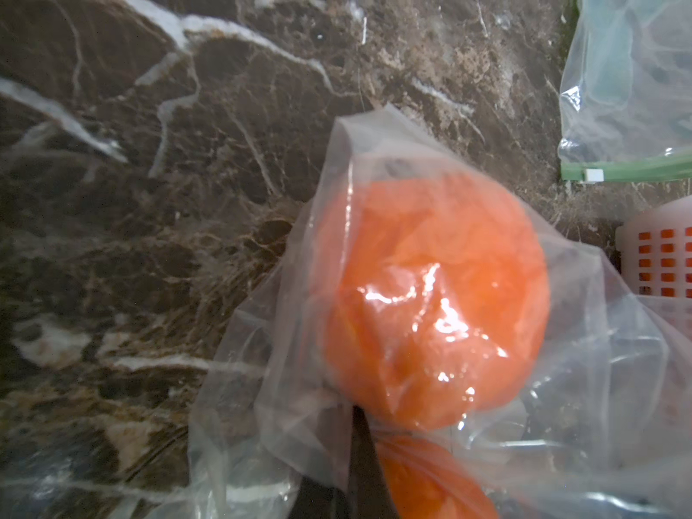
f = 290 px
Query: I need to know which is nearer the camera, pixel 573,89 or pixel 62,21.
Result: pixel 62,21
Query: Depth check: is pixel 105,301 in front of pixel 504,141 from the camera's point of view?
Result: yes
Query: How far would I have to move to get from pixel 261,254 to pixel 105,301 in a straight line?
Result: around 50 millimeters
